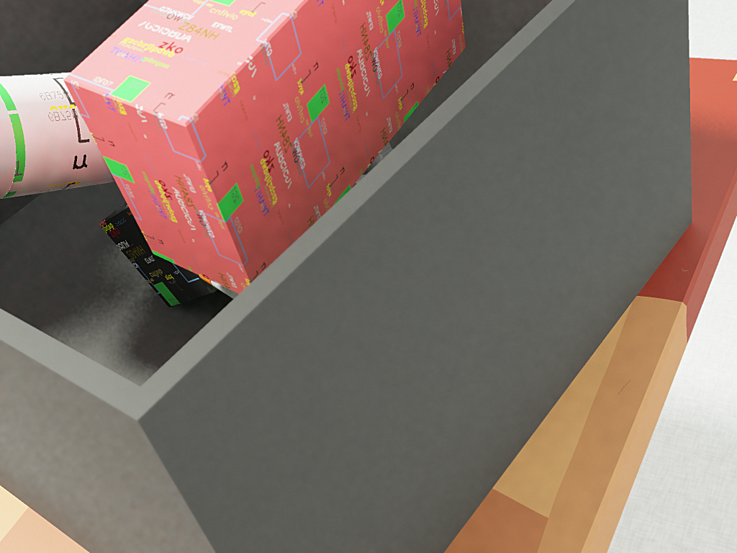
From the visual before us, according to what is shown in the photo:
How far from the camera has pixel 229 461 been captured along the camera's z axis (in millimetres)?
273

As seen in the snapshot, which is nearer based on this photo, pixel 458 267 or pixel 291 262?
pixel 291 262

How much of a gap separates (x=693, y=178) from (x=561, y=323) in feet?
0.53

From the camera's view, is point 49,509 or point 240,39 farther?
point 49,509

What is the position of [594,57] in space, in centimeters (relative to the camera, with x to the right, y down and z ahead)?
(8.5, -8.2, 36.9)

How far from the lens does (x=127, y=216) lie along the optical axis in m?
0.49

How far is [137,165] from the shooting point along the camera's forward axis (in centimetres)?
35.9

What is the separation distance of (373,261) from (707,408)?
99.3cm

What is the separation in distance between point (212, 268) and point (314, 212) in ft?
0.15

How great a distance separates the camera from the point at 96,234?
60.7cm

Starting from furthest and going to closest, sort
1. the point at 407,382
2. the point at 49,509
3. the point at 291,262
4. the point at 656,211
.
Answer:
1. the point at 656,211
2. the point at 49,509
3. the point at 407,382
4. the point at 291,262

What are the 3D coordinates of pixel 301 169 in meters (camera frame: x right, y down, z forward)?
(-0.026, -0.042, 0.382)

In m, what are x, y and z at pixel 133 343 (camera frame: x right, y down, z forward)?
(-0.125, 0.036, 0.523)

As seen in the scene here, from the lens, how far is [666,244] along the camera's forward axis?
481 mm

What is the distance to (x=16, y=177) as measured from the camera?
0.48 metres

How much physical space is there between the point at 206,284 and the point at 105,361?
7.7 cm

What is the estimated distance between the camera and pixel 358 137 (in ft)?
1.35

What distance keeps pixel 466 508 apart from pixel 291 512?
0.371 ft

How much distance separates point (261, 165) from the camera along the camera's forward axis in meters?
0.36

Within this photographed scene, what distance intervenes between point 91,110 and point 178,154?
3.9 centimetres

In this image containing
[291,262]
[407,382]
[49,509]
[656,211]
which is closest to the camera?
[291,262]

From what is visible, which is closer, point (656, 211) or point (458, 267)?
point (458, 267)

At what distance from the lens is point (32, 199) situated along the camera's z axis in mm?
654
